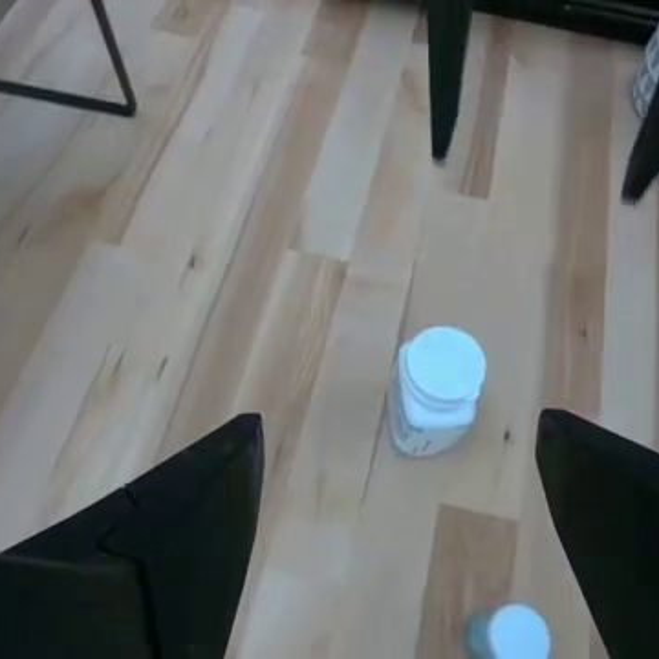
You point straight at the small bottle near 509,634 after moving six centimetres to the right and fifteen centimetres down.
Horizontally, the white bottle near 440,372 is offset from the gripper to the right.
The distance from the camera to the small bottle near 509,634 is twenty-six centimetres.
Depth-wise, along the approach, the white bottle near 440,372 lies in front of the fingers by seventeen centimetres.
